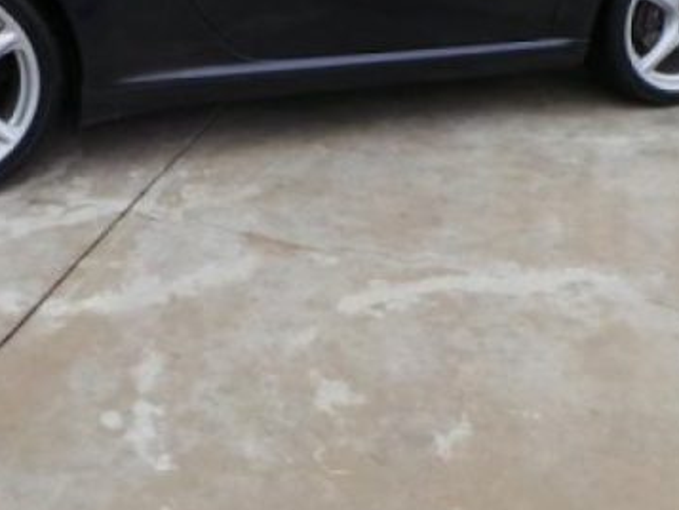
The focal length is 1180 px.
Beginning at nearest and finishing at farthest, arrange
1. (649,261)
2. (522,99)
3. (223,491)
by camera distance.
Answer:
(223,491) < (649,261) < (522,99)

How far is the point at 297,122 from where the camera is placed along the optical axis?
401 centimetres

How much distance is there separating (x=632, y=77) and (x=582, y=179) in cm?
61

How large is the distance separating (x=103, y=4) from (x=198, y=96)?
0.43m

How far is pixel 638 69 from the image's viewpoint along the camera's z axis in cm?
413

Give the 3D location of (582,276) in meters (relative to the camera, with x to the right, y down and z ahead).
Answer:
(0.63, 0.05, 3.19)

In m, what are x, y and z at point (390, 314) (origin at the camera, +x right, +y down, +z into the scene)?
(0.12, 0.15, 2.96)

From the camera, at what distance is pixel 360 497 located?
2369mm

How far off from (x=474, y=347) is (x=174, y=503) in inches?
34.7

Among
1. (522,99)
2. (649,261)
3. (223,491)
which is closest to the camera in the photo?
(223,491)

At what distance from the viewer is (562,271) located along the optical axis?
3.21 meters

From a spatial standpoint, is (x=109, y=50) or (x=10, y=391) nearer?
(x=10, y=391)

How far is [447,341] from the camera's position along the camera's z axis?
9.43 feet

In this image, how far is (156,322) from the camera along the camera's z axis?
2.88m

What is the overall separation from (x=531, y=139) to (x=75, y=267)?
5.39ft

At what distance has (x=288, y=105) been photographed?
163 inches

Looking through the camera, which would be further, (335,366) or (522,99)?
(522,99)

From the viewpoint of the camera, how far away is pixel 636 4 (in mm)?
4046

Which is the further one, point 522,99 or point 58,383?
point 522,99

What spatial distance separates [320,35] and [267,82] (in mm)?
221

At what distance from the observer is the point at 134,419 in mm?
2542

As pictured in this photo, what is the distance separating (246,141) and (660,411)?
170 centimetres

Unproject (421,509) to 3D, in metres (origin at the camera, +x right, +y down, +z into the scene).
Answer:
(0.15, 0.49, 2.36)
